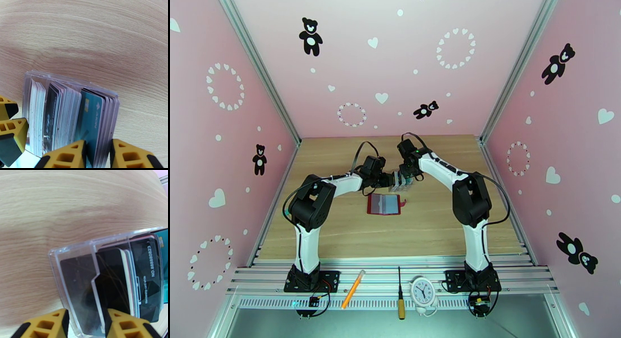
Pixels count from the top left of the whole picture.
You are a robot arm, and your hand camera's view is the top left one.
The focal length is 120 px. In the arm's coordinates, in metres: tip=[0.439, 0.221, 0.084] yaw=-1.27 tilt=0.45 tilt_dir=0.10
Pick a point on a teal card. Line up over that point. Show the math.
Teal card: pixel (92, 121)
Going straight down, the gripper lands at: (99, 144)
Offset right in the image ~ -0.006 m
Offset up in the image ~ 0.021 m
Image right, in the arm's axes = (cos(yaw), sin(yaw)) = (cos(-1.27), sin(-1.27)) = (0.296, -0.955)
Image up, in the arm's axes = (-sin(yaw), cos(yaw)) = (0.955, 0.296)
Move = offset right * image right + offset up * image up = -0.006 * (0.296, -0.955) + 0.021 * (0.955, 0.296) = (0.018, 0.012) m
Goal = tip + move = (0.439, 0.221) + (0.018, 0.012) = (0.457, 0.233) m
Length of the move = sqrt(0.018**2 + 0.012**2) = 0.022 m
Lined up before the move (within 0.02 m)? 0.022 >= 0.02, so no
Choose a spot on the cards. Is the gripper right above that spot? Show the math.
Cards: pixel (107, 119)
Going straight down, the gripper lands at: (99, 144)
Offset right in the image ~ 0.005 m
Offset up in the image ~ 0.026 m
Image right, in the arm's axes = (cos(yaw), sin(yaw)) = (cos(-1.27), sin(-1.27)) = (0.296, -0.955)
Image up, in the arm's axes = (-sin(yaw), cos(yaw)) = (0.955, 0.296)
Move = offset right * image right + offset up * image up = 0.005 * (0.296, -0.955) + 0.026 * (0.955, 0.296) = (0.026, 0.003) m
Goal = tip + move = (0.439, 0.221) + (0.026, 0.003) = (0.465, 0.224) m
Length of the move = sqrt(0.026**2 + 0.003**2) = 0.026 m
Lined up (within 0.02 m)? 0.026 >= 0.02, so no
